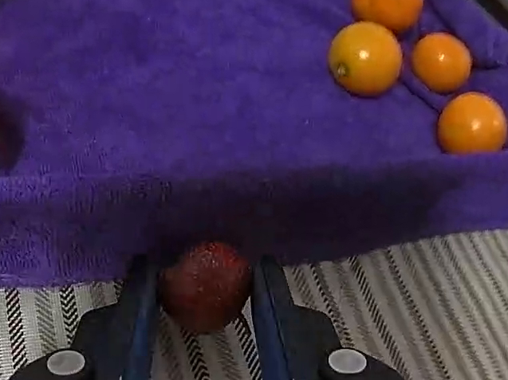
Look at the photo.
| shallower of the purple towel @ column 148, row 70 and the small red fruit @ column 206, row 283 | small red fruit |
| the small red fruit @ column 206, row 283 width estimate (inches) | 1 |
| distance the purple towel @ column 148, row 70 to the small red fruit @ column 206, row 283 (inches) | 4 |
